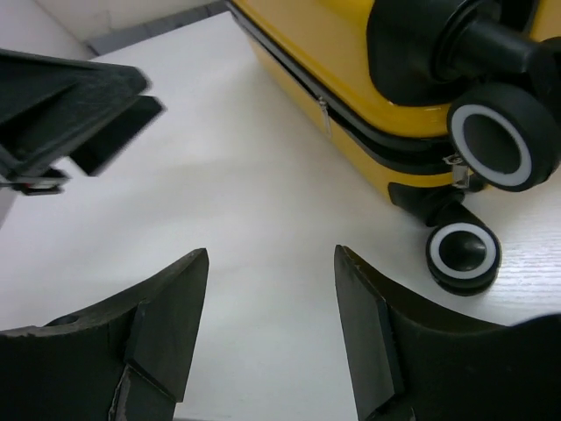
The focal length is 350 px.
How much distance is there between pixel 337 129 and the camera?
0.326 m

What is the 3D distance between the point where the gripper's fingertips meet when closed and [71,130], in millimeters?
129

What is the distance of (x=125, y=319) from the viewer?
78 mm

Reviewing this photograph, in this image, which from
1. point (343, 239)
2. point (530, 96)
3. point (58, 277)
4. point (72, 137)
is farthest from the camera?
point (58, 277)

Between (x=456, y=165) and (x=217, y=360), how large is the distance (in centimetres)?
27.2

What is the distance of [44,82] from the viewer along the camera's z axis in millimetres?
177

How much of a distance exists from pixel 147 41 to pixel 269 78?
0.341 metres

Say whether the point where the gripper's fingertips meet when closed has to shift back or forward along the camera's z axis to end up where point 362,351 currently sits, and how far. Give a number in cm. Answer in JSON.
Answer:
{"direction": "back", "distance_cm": 4.9}

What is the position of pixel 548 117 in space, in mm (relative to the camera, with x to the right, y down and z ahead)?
(107, -38, 137)

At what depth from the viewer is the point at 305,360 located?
310 mm

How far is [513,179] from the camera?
0.160 metres

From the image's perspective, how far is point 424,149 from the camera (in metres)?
0.232

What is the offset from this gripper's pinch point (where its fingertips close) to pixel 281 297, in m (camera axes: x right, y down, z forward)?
(0.005, 0.065, 0.195)

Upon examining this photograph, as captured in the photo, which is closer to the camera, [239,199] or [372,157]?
[372,157]

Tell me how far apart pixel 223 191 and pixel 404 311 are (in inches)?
14.57

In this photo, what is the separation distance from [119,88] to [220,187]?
250 mm

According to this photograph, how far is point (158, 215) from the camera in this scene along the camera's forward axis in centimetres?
45.2

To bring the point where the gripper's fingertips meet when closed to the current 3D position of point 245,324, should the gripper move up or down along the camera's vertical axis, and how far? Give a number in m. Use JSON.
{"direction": "down", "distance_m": 0.092}

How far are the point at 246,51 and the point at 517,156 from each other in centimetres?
49.4

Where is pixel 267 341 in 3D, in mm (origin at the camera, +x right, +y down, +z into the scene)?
(-14, 122, 328)

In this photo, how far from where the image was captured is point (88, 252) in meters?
0.464

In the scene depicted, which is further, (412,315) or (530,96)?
(530,96)

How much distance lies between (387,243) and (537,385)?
307 millimetres

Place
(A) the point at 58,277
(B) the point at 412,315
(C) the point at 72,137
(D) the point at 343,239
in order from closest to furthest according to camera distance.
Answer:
1. (B) the point at 412,315
2. (C) the point at 72,137
3. (D) the point at 343,239
4. (A) the point at 58,277

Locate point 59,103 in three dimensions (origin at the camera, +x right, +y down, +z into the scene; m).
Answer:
(-0.117, -0.057, 0.180)

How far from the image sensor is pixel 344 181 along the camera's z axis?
38.2 centimetres
